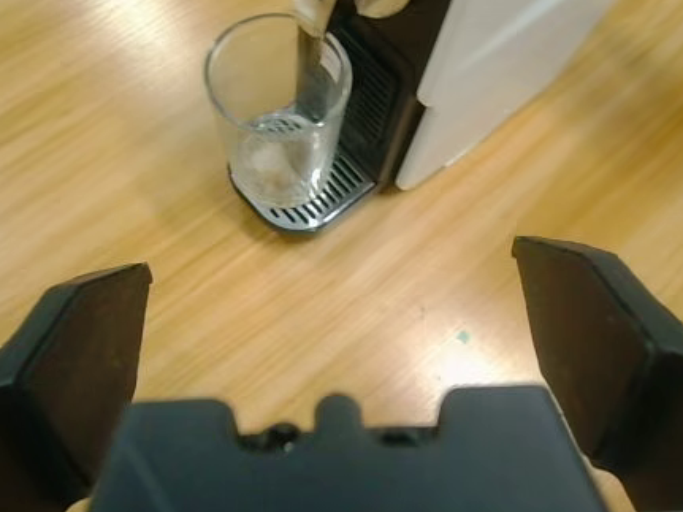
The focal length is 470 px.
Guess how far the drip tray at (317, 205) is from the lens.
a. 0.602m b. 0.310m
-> b. 0.310m
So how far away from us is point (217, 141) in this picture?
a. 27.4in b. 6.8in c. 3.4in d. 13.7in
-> d. 13.7in
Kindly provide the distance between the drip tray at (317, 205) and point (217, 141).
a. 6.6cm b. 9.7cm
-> b. 9.7cm
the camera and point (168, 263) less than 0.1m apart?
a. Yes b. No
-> b. No
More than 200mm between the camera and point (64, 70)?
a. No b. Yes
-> b. Yes
